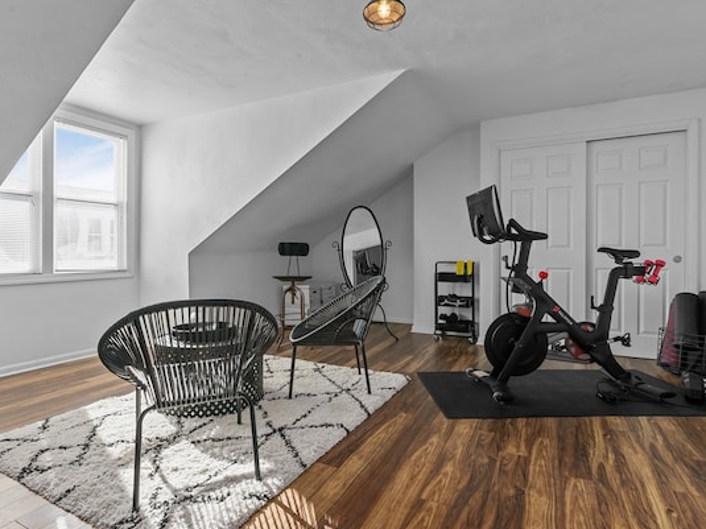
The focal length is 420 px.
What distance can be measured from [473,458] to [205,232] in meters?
3.23

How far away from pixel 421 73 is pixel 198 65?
1679 millimetres

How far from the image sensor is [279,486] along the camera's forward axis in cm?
173

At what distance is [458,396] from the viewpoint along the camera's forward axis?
113 inches

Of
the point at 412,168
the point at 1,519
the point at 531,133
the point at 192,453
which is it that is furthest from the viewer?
the point at 412,168

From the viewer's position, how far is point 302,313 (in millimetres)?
5123

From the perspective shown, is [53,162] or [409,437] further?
[53,162]

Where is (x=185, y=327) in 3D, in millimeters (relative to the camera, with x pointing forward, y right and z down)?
(1689, -685, 258)

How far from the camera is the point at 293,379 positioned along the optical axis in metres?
2.97

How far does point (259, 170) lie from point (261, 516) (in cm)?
300

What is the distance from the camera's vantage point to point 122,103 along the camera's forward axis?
3.72 metres

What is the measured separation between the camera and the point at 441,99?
384 cm

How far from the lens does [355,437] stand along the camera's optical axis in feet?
7.30

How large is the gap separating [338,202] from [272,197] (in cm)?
115

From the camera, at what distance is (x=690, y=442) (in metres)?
2.22

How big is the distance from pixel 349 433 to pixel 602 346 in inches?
72.9

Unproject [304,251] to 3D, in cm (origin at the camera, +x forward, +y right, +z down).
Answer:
(518, -61, -16)

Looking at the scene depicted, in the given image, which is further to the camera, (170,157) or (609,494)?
(170,157)

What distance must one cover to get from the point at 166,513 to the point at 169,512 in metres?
0.01

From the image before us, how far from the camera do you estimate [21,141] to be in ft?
7.31

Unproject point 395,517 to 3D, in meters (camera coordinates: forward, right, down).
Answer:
(1.57, 0.16, 0.94)

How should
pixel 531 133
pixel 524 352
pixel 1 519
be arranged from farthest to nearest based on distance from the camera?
1. pixel 531 133
2. pixel 524 352
3. pixel 1 519

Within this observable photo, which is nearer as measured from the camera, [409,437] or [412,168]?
[409,437]
